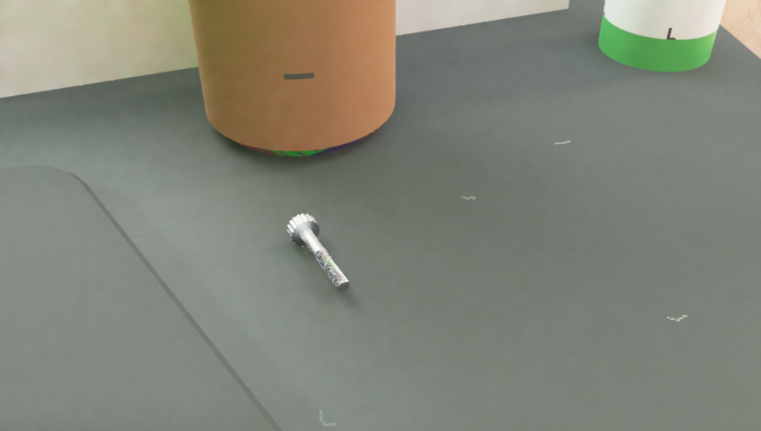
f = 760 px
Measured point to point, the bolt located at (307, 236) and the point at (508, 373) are 3 in apart.
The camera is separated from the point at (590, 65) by 13 in.
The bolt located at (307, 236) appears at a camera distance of 9 in.
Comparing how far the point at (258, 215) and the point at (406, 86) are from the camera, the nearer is the point at (258, 215).
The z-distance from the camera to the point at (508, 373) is 8 in.
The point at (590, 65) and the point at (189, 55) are 7 in apart.
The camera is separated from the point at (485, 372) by 8 in.
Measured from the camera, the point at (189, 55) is 13 in away.
